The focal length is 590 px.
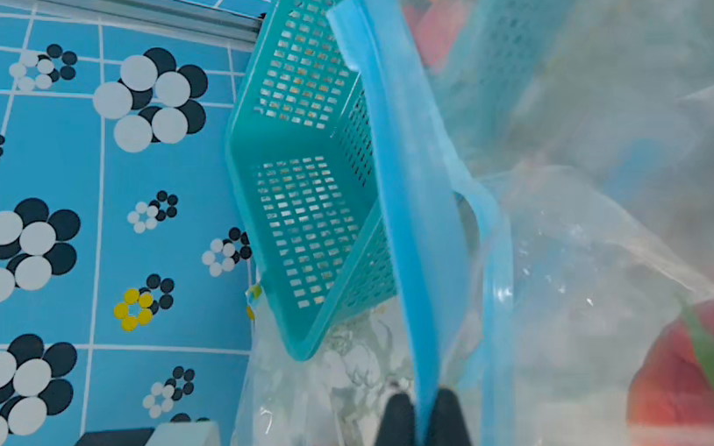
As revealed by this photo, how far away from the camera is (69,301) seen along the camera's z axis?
0.740 m

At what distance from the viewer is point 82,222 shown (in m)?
0.744

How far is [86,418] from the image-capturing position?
757 millimetres

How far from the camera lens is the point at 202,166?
821 millimetres

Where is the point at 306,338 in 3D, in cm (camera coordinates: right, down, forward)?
(-3.4, 7.6, 47.3)

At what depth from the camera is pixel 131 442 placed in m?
0.231

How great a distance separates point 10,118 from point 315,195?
1.265 feet

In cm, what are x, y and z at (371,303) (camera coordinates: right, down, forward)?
(1.7, 5.9, 52.7)

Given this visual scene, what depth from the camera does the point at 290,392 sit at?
670 mm

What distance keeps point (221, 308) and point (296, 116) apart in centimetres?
32.0

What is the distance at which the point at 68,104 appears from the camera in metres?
0.730

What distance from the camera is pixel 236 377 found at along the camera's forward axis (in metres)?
0.848

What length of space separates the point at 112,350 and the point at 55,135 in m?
0.250

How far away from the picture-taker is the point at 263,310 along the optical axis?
2.409 ft

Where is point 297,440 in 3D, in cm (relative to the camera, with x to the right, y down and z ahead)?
(-5.3, 19.2, 64.5)
